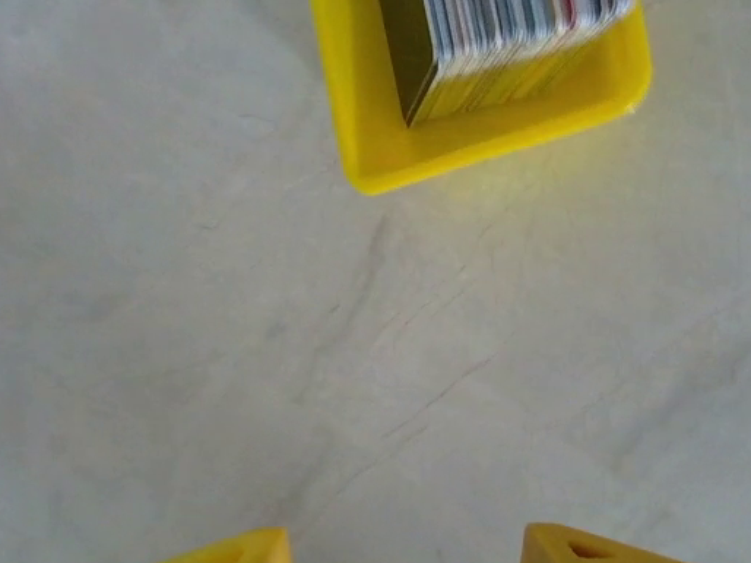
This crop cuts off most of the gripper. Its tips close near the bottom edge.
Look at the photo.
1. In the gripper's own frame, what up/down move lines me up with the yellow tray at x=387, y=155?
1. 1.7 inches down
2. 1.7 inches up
2
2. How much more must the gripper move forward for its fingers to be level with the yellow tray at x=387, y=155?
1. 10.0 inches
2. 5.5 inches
2
